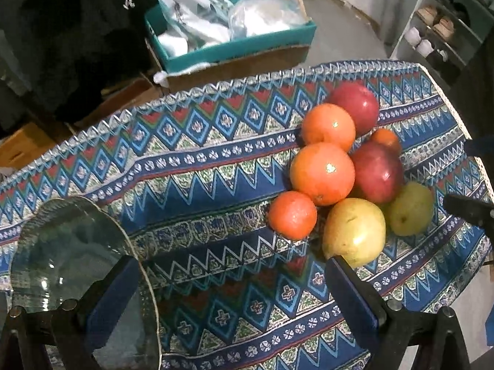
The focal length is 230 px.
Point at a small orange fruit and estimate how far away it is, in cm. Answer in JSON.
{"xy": [292, 215], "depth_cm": 19.1}
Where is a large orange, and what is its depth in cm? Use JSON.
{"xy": [322, 170], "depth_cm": 19.1}
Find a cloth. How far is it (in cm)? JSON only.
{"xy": [255, 339], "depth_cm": 17.3}
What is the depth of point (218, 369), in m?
0.157
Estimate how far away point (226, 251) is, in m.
0.209
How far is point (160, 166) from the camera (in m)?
0.228
